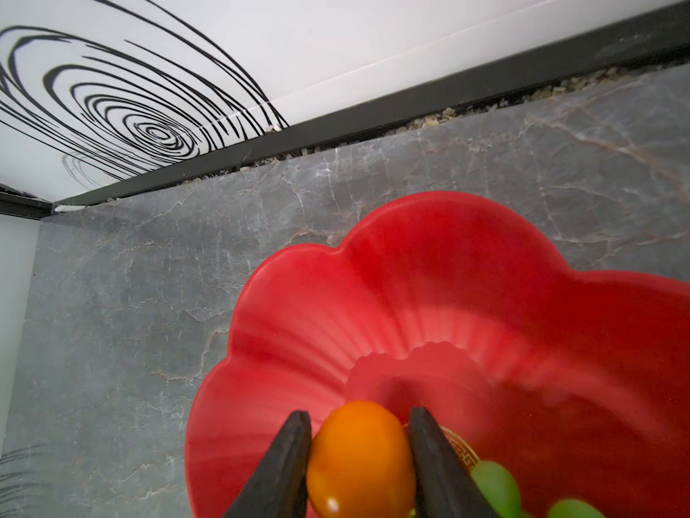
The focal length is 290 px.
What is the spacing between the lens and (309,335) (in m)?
0.167

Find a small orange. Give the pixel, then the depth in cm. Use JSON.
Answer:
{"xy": [361, 457], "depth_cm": 7.7}

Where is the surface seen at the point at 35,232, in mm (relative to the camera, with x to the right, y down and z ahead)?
(-547, -45, 539)

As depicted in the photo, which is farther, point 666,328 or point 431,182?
point 431,182

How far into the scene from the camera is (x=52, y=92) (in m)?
0.266

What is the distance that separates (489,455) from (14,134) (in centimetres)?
53.9

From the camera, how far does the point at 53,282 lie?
45.4 centimetres

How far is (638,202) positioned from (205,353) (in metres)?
0.293

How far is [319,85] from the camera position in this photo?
0.707 feet

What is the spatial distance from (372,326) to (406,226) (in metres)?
0.063

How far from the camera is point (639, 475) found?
9.9 cm

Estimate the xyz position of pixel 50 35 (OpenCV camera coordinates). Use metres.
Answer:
(-0.200, -0.143, 0.206)

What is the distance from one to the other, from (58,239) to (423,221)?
0.582 m

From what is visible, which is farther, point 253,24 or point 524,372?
point 253,24

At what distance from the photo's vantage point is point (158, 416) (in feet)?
0.905

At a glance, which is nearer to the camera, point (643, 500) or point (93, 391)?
point (643, 500)

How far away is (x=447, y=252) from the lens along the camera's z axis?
0.385 feet

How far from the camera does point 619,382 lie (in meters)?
0.096
